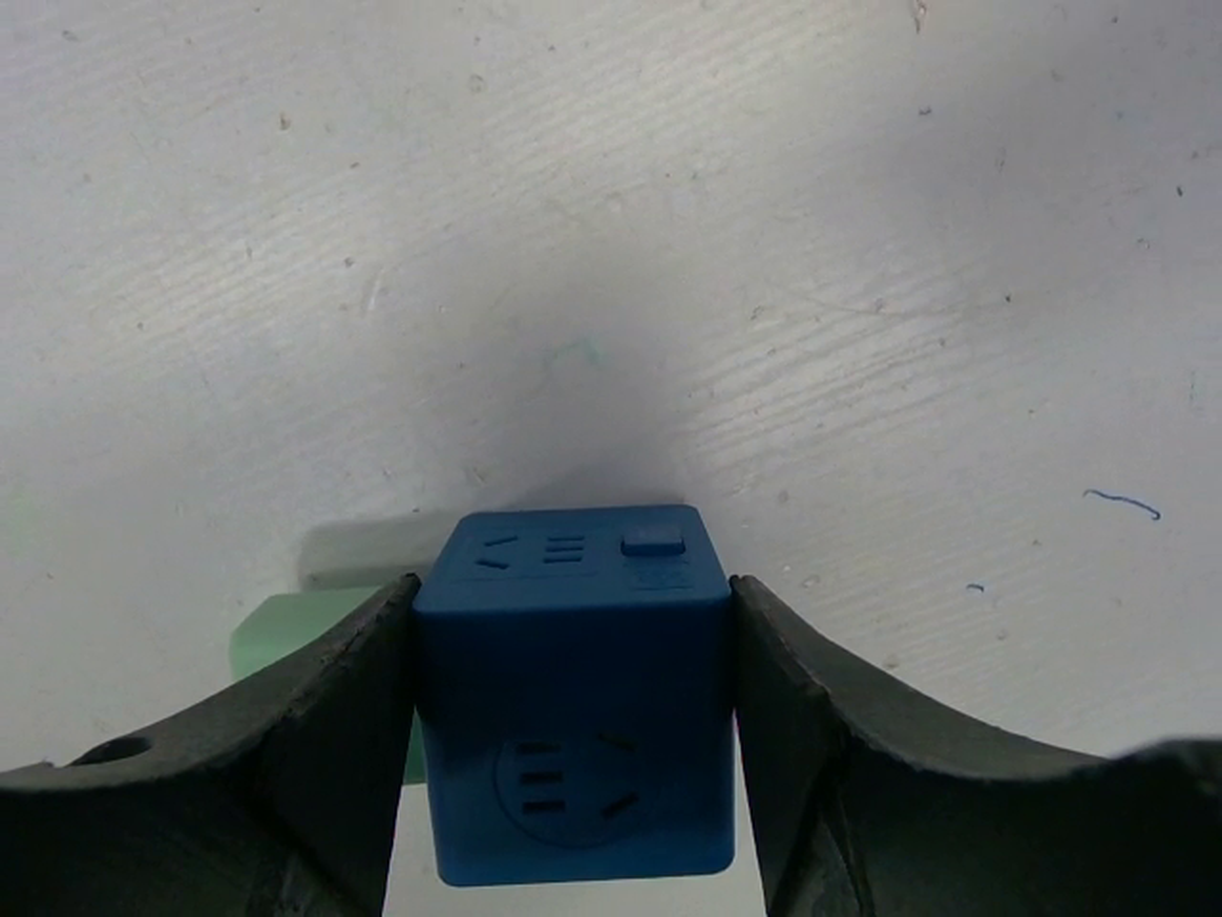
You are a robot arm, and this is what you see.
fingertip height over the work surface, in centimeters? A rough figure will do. Approx. 4 cm.
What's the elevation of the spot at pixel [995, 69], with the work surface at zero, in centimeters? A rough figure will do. Approx. 0 cm.
